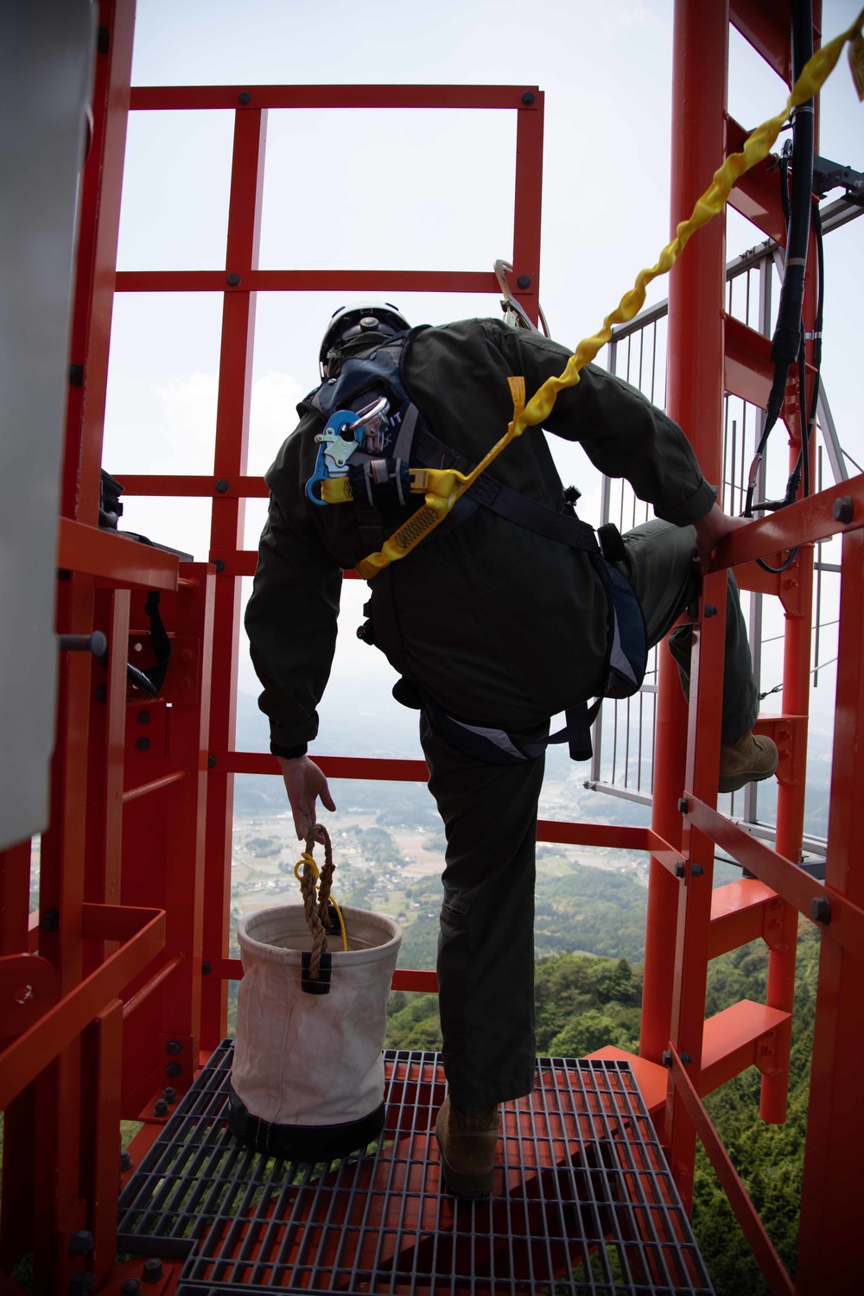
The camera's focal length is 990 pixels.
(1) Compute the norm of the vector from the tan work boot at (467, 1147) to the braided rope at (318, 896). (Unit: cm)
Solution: My estimate is 55.0 centimeters.
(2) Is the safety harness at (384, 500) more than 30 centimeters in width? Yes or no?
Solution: Yes
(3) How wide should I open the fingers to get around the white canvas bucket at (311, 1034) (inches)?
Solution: roughly 10.8 inches
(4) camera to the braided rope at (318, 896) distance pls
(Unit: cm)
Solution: I'd estimate 202.9 centimeters.
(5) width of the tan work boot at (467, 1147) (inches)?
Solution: The tan work boot at (467, 1147): about 4.1 inches.
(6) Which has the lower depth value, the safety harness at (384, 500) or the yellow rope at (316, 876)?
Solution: Looks like the safety harness.
